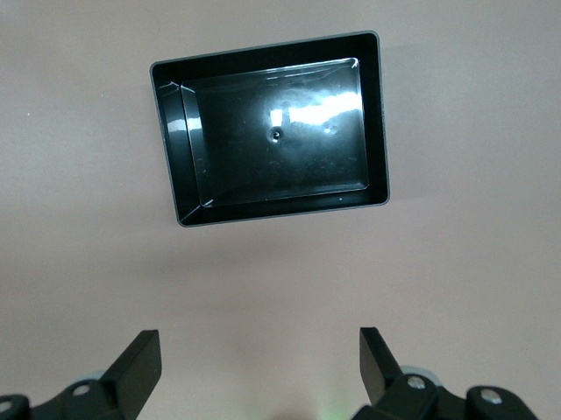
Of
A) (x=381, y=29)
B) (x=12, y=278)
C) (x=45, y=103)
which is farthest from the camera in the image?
(x=12, y=278)

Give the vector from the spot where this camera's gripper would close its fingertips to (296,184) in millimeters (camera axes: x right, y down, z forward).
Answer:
(35, -108, 436)

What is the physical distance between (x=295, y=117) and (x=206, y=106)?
155 mm

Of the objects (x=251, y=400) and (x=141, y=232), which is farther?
(x=251, y=400)

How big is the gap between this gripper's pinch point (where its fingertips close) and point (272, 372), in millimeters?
573

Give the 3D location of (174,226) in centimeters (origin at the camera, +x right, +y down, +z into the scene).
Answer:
(-19.8, 2.7, 62.3)

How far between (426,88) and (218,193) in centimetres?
39.5

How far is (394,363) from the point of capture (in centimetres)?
11.8

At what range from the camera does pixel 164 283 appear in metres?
0.646

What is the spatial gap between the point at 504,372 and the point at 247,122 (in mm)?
677

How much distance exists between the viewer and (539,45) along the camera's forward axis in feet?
1.748

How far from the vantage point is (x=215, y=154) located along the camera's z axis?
59.7cm

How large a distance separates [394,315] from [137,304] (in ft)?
1.618

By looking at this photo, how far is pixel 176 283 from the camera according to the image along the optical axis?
64.4 centimetres

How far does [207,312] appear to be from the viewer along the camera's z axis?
654 millimetres

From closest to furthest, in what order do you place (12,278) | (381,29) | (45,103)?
1. (381,29)
2. (45,103)
3. (12,278)

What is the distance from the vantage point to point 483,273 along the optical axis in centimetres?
61.2

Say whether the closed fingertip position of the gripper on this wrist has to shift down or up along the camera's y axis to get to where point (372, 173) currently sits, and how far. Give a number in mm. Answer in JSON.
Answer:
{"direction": "up", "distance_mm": 123}

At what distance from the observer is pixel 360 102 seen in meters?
0.567

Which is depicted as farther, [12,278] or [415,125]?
[12,278]

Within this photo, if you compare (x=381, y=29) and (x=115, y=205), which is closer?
(x=381, y=29)

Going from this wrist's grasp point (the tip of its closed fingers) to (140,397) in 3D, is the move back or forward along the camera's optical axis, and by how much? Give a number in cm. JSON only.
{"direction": "back", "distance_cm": 3.4}

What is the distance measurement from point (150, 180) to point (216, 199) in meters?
0.124

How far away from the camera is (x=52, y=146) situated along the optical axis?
0.603 metres

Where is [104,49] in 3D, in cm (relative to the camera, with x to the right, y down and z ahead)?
(-30.0, -27.4, 56.7)

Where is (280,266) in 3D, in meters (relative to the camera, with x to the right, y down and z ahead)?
(-0.003, 0.102, 0.629)

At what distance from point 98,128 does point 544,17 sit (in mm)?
751
